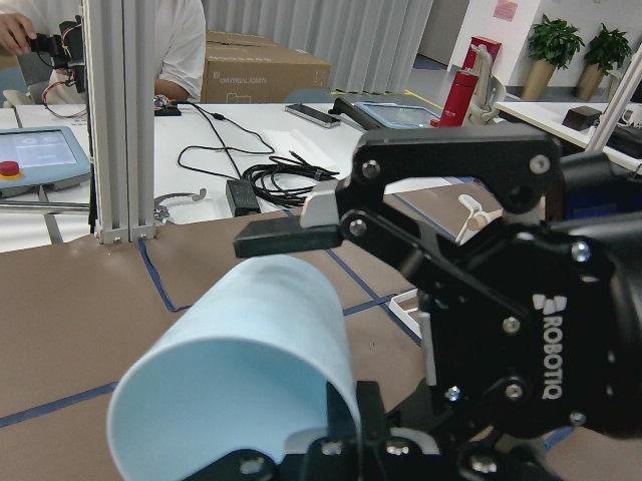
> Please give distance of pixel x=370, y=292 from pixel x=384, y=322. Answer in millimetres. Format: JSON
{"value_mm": 55}
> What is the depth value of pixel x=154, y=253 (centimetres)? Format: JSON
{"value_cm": 58.8}
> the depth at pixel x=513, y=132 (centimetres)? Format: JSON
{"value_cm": 14.5}
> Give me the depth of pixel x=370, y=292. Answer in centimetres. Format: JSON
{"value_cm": 61.4}
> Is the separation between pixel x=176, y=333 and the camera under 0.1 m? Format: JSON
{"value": false}
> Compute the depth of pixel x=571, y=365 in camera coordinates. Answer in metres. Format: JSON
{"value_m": 0.153}
